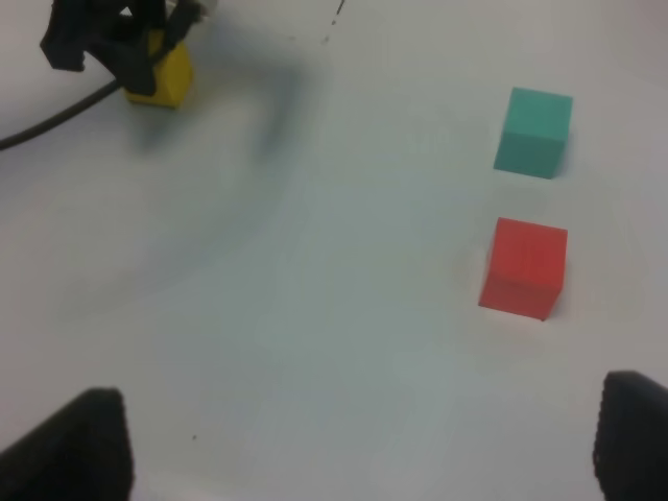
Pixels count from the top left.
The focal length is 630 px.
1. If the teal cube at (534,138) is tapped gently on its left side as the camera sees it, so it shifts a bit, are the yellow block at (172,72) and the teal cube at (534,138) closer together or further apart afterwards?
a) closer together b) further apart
b
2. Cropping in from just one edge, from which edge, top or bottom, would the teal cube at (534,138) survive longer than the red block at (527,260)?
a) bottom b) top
a
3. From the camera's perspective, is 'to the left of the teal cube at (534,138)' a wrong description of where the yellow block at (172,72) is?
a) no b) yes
a
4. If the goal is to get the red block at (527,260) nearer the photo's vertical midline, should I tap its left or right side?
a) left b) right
b
